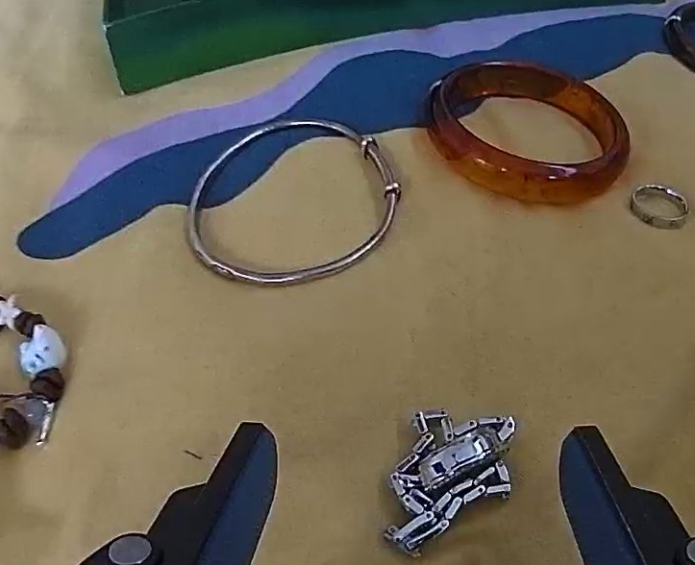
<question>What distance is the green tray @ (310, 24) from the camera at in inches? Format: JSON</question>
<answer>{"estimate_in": 9.3}</answer>
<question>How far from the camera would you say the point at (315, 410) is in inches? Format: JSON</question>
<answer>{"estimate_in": 5.7}</answer>
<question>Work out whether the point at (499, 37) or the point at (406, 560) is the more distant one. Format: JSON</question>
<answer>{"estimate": "point at (499, 37)"}</answer>
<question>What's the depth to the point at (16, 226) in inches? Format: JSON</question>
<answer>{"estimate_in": 7.6}</answer>
